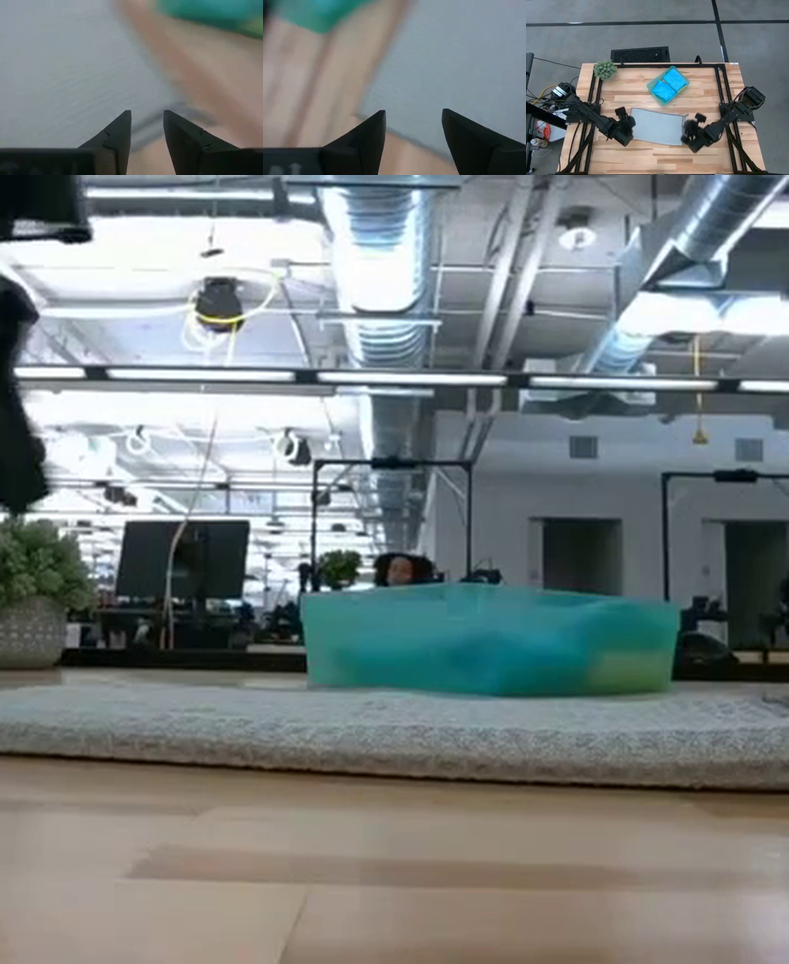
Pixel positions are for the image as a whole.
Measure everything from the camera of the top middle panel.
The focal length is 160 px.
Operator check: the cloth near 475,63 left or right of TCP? Right.
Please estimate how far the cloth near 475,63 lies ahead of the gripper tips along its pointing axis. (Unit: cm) 9.1 cm.
